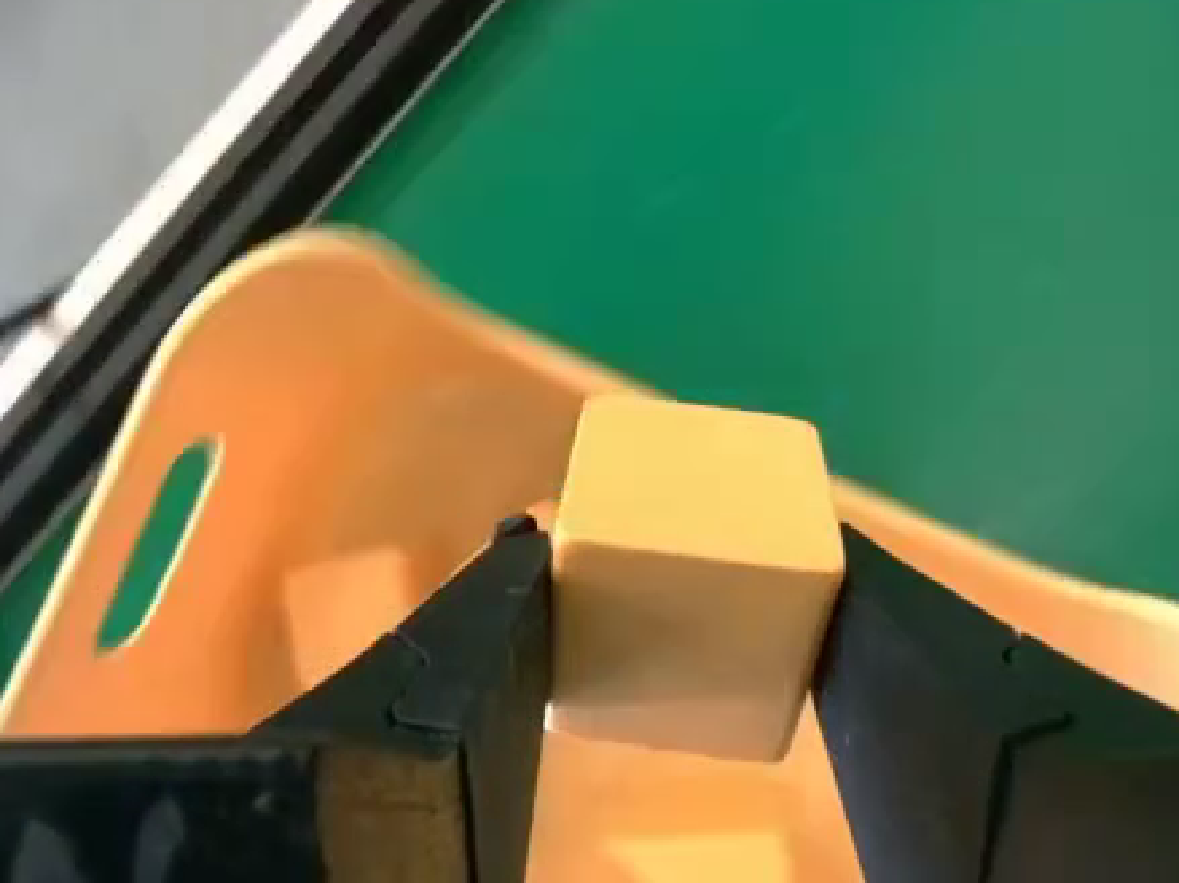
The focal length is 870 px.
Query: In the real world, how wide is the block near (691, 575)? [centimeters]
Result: ~2.9 cm.
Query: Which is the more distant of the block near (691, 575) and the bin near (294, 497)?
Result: The bin.
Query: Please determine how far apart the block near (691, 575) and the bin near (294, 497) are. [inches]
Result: ~5.5 in.
